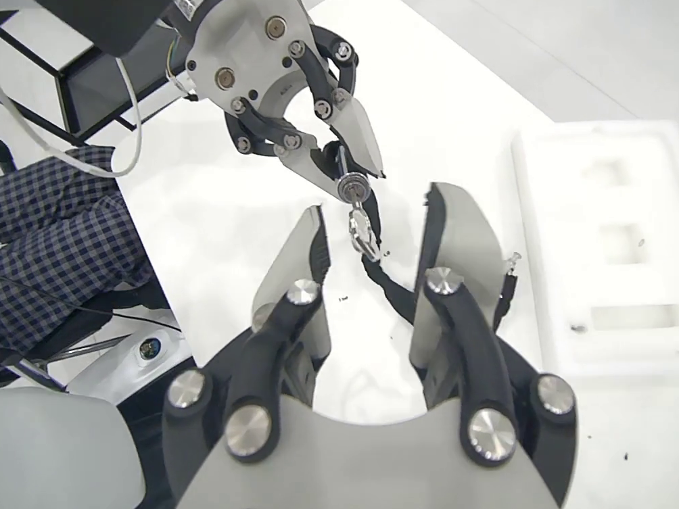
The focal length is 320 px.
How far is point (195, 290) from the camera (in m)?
0.460
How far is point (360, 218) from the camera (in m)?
0.183
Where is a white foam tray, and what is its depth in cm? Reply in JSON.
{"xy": [625, 255], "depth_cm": 36.7}
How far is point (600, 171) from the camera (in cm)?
40.0
